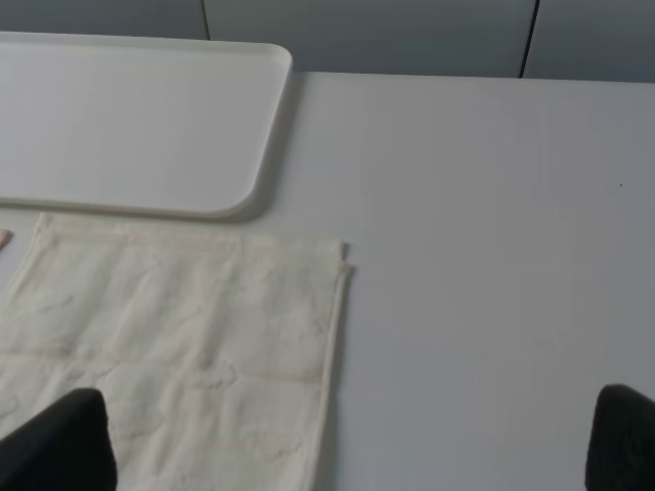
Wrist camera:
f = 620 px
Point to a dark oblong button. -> I don't see any dark oblong button in this image.
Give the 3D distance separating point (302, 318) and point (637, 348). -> around 229mm
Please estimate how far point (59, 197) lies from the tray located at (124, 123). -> around 106mm
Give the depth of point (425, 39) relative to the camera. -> around 706mm
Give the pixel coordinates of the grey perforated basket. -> I'd need a view that shows the grey perforated basket, and this one doesn't.
